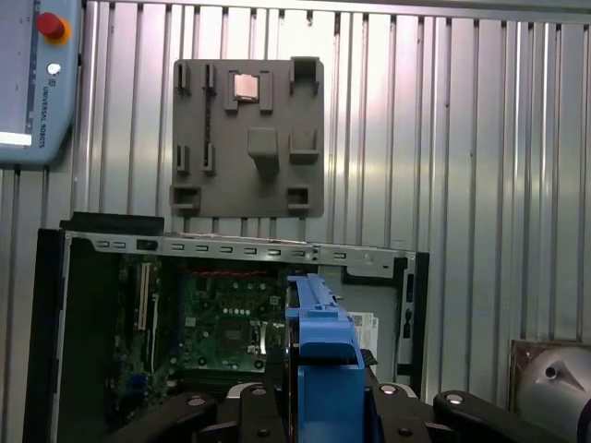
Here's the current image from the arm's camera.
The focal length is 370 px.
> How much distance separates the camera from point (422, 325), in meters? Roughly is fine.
0.34 meters, roughly.
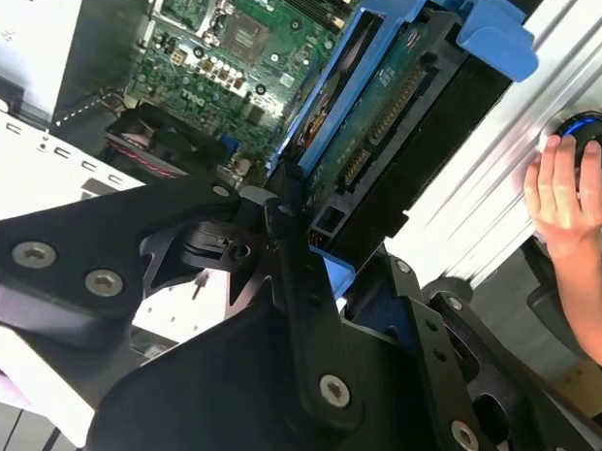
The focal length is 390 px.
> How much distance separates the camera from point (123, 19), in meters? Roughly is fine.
0.33 meters, roughly.
